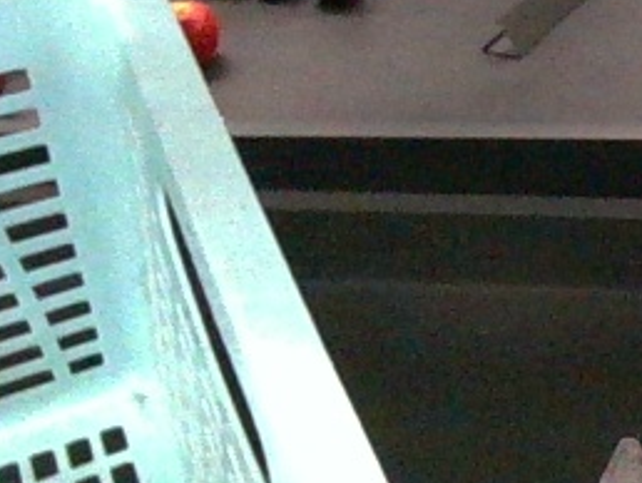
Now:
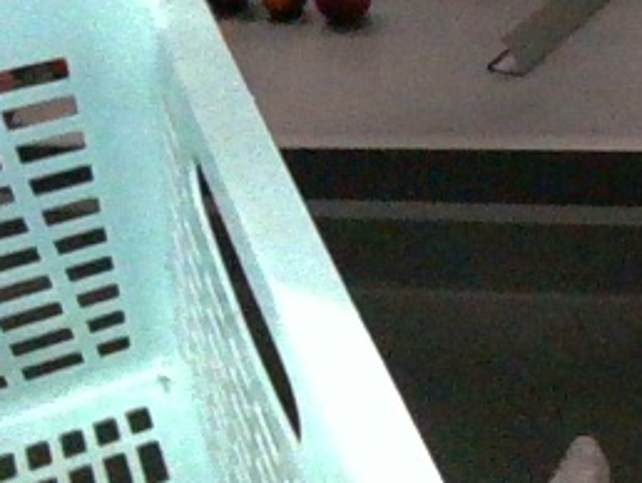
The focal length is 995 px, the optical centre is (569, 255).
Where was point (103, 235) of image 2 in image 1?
[71, 250]
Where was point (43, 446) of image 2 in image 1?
[13, 469]
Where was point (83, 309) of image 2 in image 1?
[52, 327]
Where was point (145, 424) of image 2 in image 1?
[120, 444]
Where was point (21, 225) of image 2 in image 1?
out of view
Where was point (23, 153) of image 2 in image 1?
out of view
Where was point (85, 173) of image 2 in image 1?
[50, 187]
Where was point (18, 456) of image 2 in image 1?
out of view
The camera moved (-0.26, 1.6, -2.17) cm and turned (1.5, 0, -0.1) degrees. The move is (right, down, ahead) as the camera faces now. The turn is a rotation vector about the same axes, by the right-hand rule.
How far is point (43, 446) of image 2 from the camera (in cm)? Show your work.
Same point in image 1: (13, 469)
Lens distortion: too large to triangulate
Estimated depth ≈ 42.0 cm
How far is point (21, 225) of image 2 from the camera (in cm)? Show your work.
Same point in image 1: out of view, so can't triangulate
Estimated depth ≈ 37.3 cm
